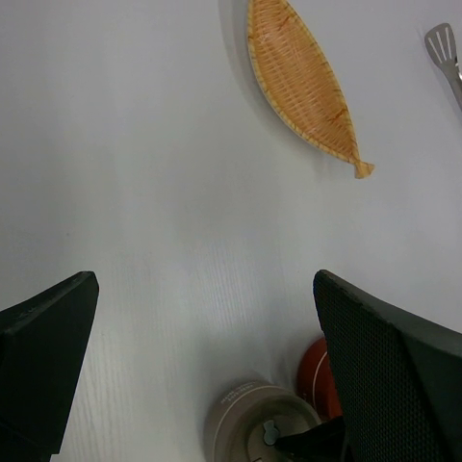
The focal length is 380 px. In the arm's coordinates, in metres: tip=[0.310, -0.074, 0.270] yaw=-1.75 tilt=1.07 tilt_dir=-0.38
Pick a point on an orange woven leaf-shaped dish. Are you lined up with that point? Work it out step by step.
Orange woven leaf-shaped dish: at (295, 77)
Going straight down, the gripper lands at: (118, 289)
Offset right in the picture ≈ 0.211 m
Offset up in the picture ≈ 0.269 m
Picture right, in the arm's axes = (cos(yaw), sin(yaw)) = (cos(-1.75), sin(-1.75)) = (-0.178, -0.984)
Picture up, in the arm's axes = (-sin(yaw), cos(yaw)) = (0.984, -0.178)
Move = offset right · picture right + offset up · picture up = 0.211 · (-0.178, -0.984) + 0.269 · (0.984, -0.178) = (0.227, -0.256) m
Target = tip + move = (0.310, -0.074) + (0.227, -0.256) = (0.537, -0.330) m
Length of the move = √(0.227² + (-0.256)²) = 0.342 m
Lined up (within 0.02 m)? 0.342 ≥ 0.02, so no
